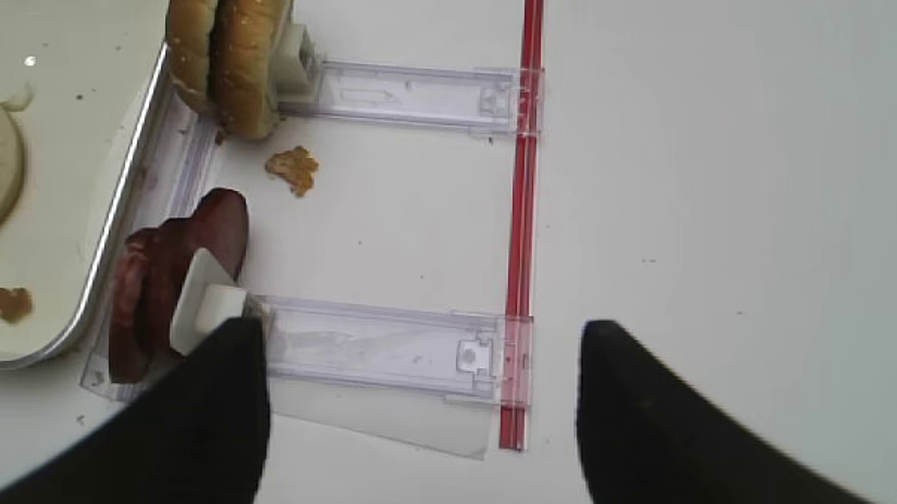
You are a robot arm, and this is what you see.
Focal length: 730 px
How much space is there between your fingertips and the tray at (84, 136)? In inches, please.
12.1 in
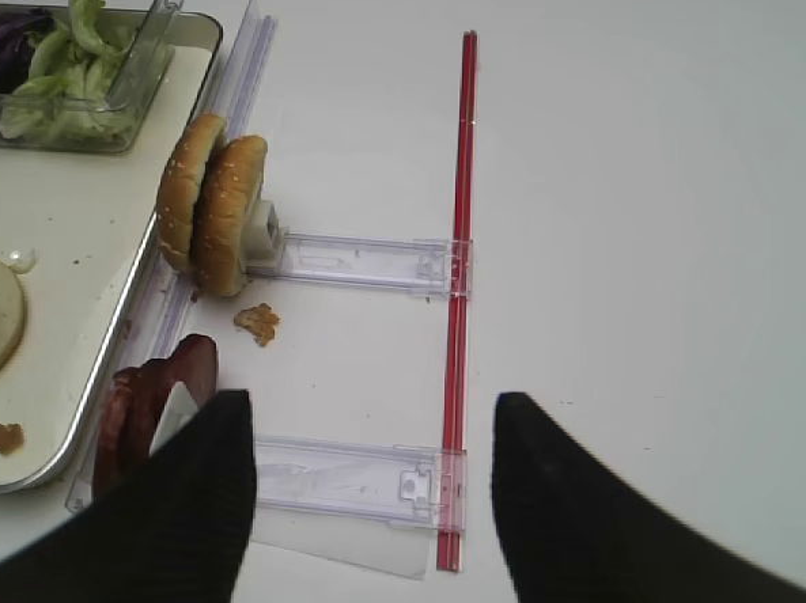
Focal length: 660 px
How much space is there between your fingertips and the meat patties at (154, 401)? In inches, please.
8.0 in
